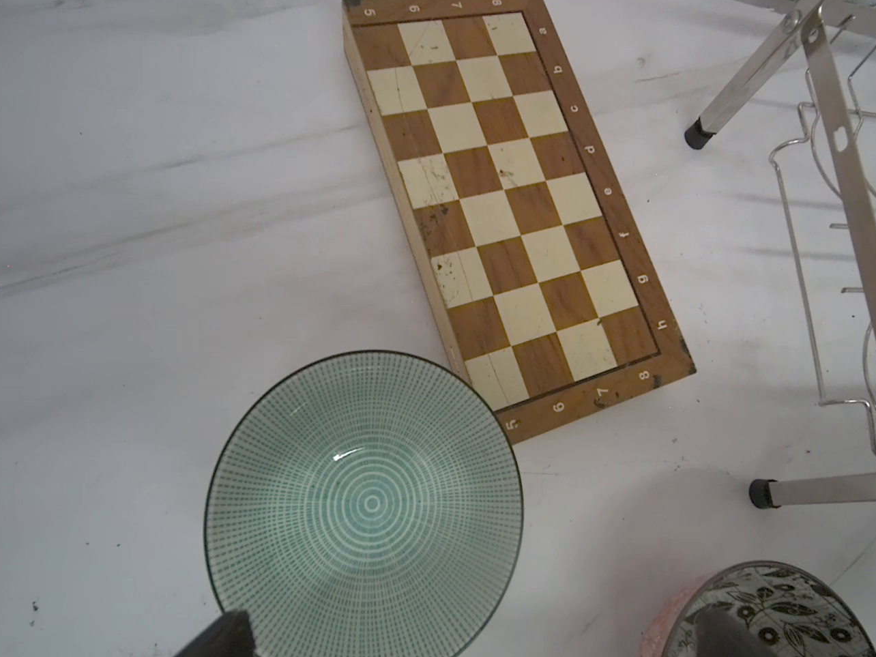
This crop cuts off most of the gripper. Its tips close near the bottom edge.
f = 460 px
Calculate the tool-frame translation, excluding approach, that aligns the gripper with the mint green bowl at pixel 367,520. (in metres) 0.048 m left, 0.061 m down
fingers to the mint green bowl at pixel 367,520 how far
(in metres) 0.127 m
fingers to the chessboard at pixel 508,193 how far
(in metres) 0.208 m
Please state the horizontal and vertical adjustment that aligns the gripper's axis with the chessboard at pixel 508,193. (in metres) 0.021 m right, 0.060 m up
